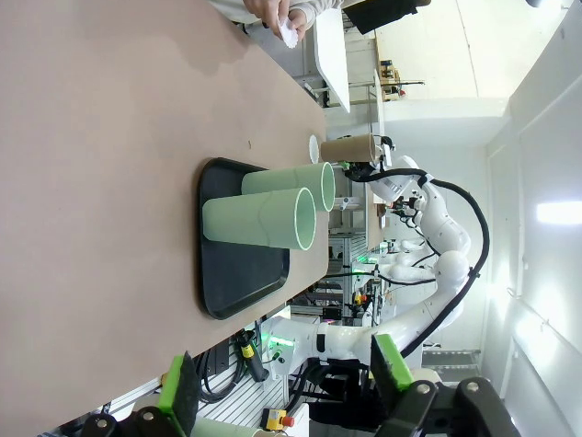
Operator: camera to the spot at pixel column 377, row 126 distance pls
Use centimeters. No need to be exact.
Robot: 327 centimeters
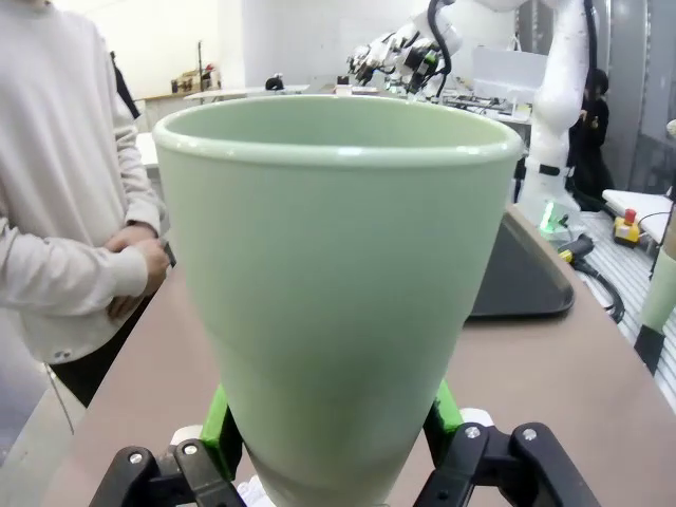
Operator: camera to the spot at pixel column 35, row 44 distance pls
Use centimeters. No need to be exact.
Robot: 35 centimeters
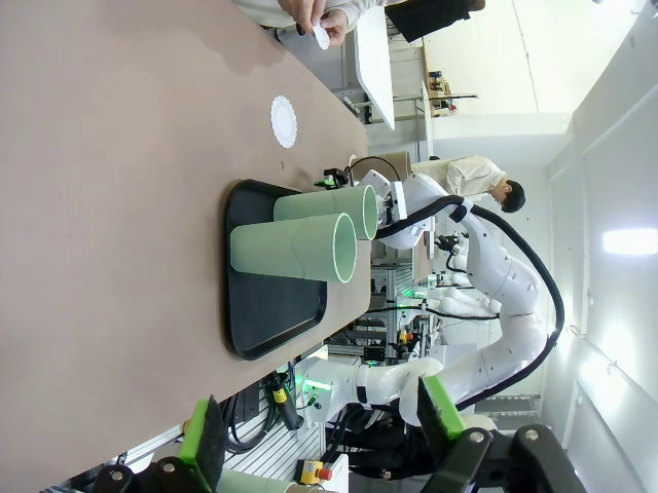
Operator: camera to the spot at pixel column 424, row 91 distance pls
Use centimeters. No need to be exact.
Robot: 311 centimeters
